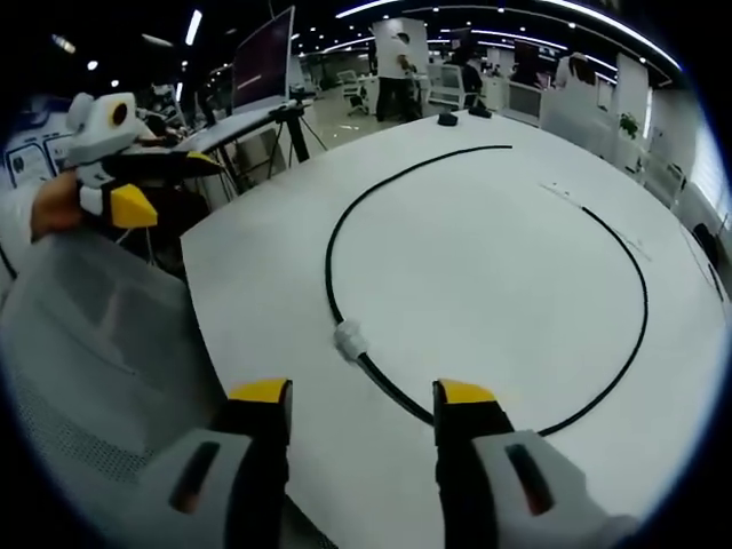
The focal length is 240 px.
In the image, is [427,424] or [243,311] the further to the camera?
[243,311]

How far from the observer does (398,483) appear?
0.125 metres

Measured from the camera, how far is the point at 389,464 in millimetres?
136

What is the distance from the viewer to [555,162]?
42.6 cm

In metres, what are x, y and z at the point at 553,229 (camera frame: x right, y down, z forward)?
(0.273, -0.069, 0.270)

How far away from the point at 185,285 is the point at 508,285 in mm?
437

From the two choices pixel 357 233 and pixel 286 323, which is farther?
pixel 357 233

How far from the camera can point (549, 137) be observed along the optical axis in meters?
0.583

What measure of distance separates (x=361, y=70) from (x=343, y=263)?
6.144 m

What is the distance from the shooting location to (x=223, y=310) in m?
0.248

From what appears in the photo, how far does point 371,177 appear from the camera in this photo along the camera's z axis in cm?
40.4

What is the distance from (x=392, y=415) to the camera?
162 millimetres

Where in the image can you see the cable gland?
[349, 339]

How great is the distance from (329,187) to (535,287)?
35.2 centimetres

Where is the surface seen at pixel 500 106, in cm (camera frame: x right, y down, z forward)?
(125.2, -158.0, 157.4)

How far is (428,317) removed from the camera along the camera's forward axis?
21.4cm

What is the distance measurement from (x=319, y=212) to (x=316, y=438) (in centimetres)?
29.8

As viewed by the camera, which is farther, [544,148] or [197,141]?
[544,148]
